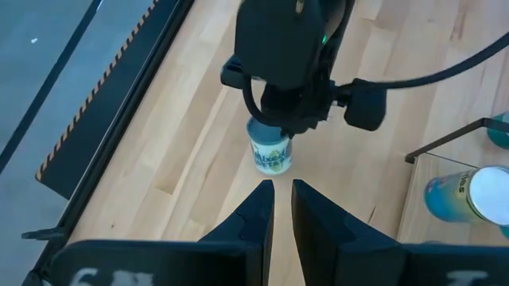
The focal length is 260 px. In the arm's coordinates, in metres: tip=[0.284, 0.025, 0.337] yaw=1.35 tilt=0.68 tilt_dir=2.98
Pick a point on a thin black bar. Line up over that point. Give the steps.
Thin black bar: pixel (490, 123)
Spot straight below the gripper: (273, 223)
Gap right in the image ≈ 0.228 m
Gap up in the image ≈ 0.092 m
Image right, in the arm's axes = (cos(yaw), sin(yaw)) = (cos(1.35), sin(1.35)) = (0.219, 0.976)
Image up, in the arm's axes = (-sin(yaw), cos(yaw)) = (-0.976, 0.219)
Move = gap right * image right + gap up * image up = 0.228 * (0.219, 0.976) + 0.092 * (-0.976, 0.219) = (-0.040, 0.243) m
Goal = tip + move = (0.284, 0.025) + (-0.040, 0.243) = (0.244, 0.268) m
Distance to move = sqrt((-0.040)^2 + 0.243^2) = 0.246 m
Lined up to begin with (within 0.02 m)? 0.246 >= 0.02, so no
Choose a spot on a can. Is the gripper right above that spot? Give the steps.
Can: pixel (467, 195)
Spot straight below the gripper: (273, 223)
Gap right in the image ≈ 0.221 m
Gap up in the image ≈ 0.024 m
Image right, in the arm's axes = (cos(yaw), sin(yaw)) = (cos(1.35), sin(1.35)) = (0.219, 0.976)
Image up, in the arm's axes = (-sin(yaw), cos(yaw)) = (-0.976, 0.219)
Move = gap right * image right + gap up * image up = 0.221 * (0.219, 0.976) + 0.024 * (-0.976, 0.219) = (0.025, 0.221) m
Goal = tip + move = (0.284, 0.025) + (0.025, 0.221) = (0.309, 0.246) m
Distance to move = sqrt(0.025^2 + 0.221^2) = 0.222 m
Lined up (within 0.02 m)? 0.222 >= 0.02, so no
